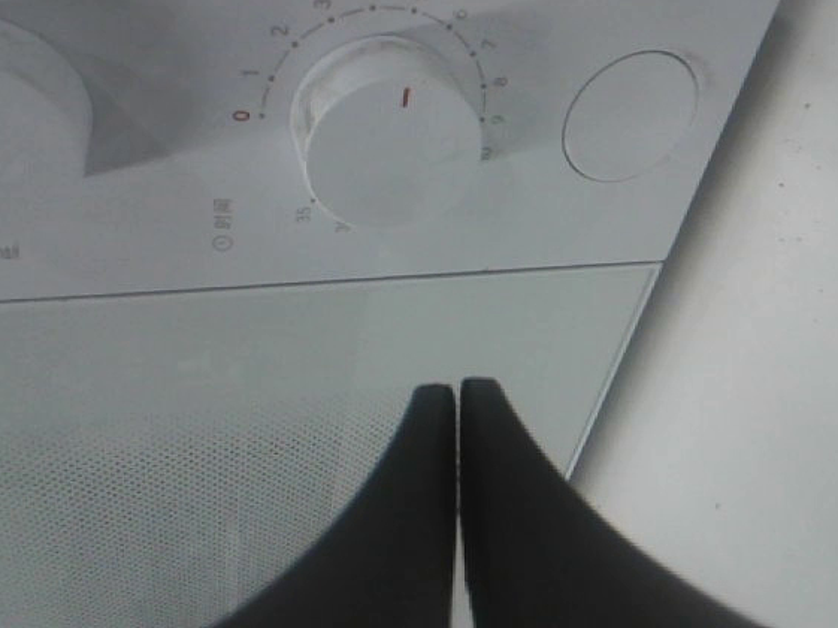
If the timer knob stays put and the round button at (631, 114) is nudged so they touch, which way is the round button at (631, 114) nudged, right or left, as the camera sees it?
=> left
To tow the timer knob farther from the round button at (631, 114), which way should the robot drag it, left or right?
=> left
